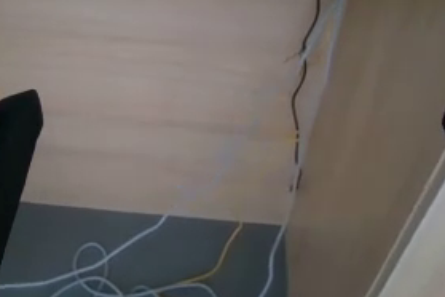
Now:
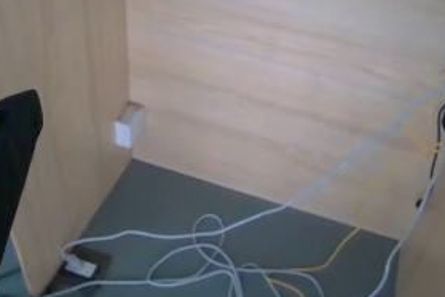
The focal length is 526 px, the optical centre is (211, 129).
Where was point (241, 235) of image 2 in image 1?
[126, 259]
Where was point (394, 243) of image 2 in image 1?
[277, 229]
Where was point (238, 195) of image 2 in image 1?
[115, 215]
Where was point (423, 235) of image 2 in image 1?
[302, 217]
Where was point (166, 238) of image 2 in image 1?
[45, 283]
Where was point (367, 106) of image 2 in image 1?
[223, 104]
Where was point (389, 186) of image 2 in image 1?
[262, 177]
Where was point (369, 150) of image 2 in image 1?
[235, 147]
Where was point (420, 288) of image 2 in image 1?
[305, 277]
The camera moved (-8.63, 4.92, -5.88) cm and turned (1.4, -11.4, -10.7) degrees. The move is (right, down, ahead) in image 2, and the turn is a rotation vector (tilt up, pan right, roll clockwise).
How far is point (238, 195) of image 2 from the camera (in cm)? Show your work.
Same point in image 1: (115, 215)
Lens distortion: small
Corrected for the turn = (115, 215) rotated by (-1.4, 11.4, 10.7) degrees = (205, 217)
Shift in x = 205 − 238 = -33 px
Pixels from centre = 205 − 211 = -6 px
Depth = (focal length × move right − pixels from centre × move ahead) ÷ shift = (526 × (-8.63) − (-6) × (-5.88)) ÷ (-33) = (-4539.38 − 35.28) ÷ (-33) = -4574.66 ÷ (-33) = 138.6 cm
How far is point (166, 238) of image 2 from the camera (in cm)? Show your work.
Same point in image 1: (45, 283)
Lens distortion: small
Corrected for the turn = (45, 283) rotated by (-1.4, 11.4, 10.7) degrees = (128, 267)
Shift in x = 128 − 166 = -38 px
Pixels from centre = 128 − 211 = -83 px
Depth = (focal length × move right − pixels from centre × move ahead) ÷ shift = (526 × (-8.63) − (-83) × (-5.88)) ÷ (-38) = (-4539.38 − 488.04) ÷ (-38) = -5027.42 ÷ (-38) = 132.3 cm
